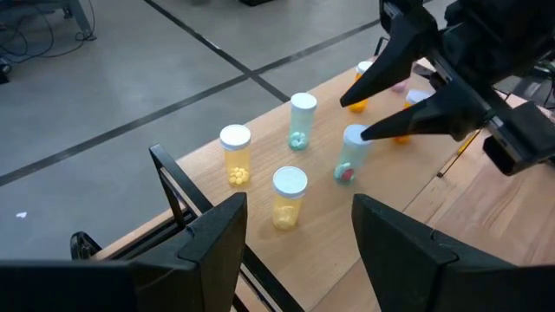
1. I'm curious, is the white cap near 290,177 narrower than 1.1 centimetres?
No
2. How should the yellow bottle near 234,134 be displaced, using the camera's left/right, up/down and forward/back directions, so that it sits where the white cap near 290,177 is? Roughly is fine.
Right: 5 centimetres, down: 3 centimetres, back: 3 centimetres
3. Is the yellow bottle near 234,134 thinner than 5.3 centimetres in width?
Yes
